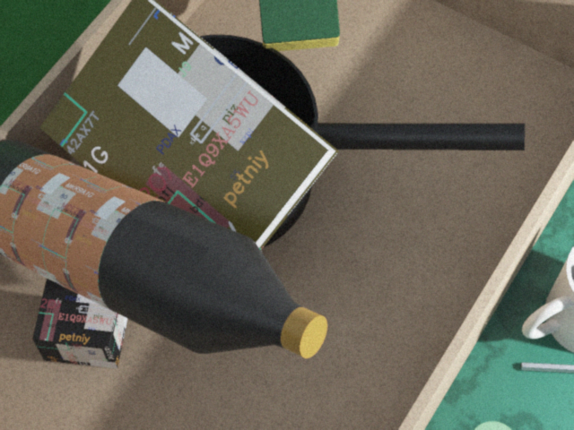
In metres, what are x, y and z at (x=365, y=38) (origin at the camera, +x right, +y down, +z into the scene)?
(0.075, -0.169, 1.100)

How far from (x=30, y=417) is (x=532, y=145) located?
50.0 cm

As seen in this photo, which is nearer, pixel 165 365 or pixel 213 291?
pixel 213 291

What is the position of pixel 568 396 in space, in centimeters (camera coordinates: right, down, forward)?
(23.0, 14.9, 94.0)

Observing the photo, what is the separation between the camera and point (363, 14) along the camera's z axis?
111.2 centimetres

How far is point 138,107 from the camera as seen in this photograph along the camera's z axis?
2.884 ft

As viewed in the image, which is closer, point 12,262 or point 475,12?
point 12,262

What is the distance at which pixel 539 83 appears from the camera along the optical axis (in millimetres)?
1076

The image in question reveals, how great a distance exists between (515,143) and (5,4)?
0.837 m

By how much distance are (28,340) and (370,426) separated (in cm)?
29.2

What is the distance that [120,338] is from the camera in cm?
94.4

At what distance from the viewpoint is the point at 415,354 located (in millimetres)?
952

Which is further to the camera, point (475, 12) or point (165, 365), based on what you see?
point (475, 12)

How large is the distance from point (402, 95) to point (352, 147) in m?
0.152

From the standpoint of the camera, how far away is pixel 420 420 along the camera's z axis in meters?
0.826

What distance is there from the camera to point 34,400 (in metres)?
0.934

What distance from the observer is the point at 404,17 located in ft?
3.645
